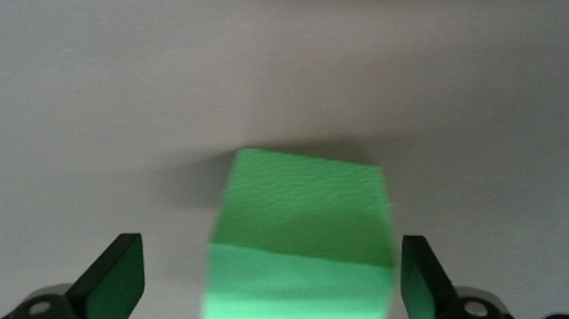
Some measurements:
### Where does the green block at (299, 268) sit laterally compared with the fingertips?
0.010 m to the right to line up with the green block at (299, 268).

